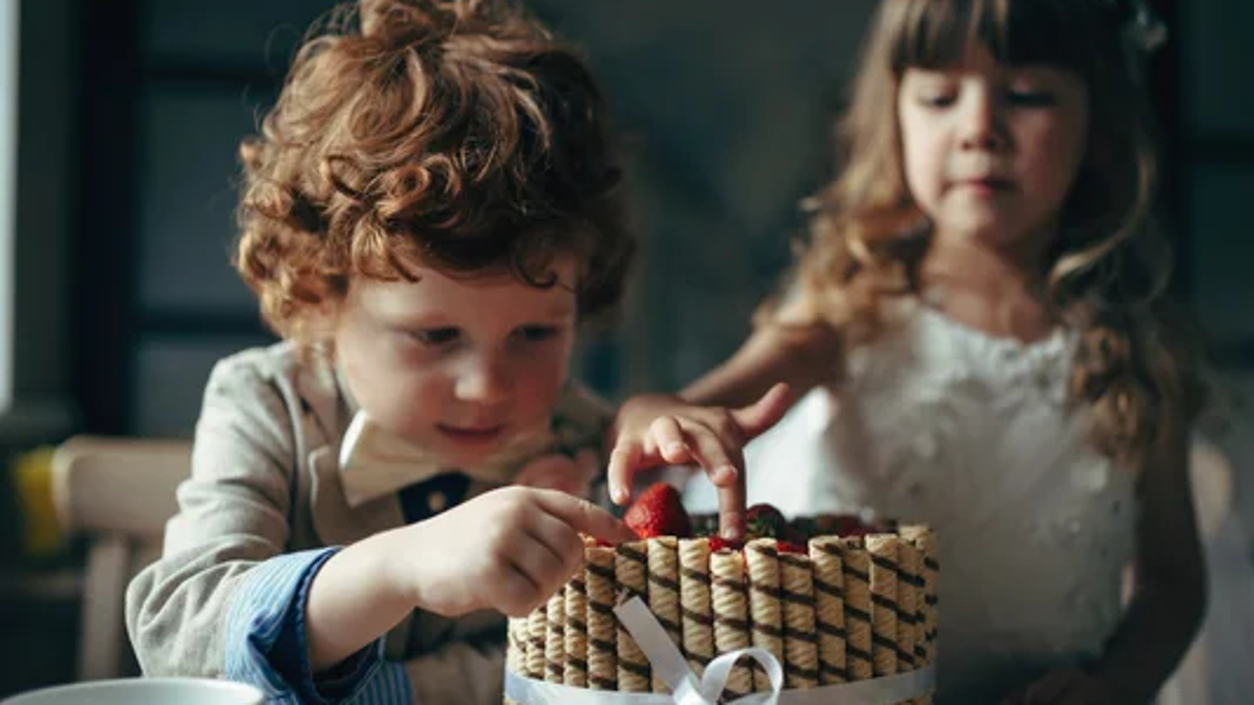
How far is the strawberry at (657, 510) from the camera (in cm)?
76.1
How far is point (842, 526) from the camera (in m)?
0.815
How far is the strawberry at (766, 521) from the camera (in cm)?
76.0
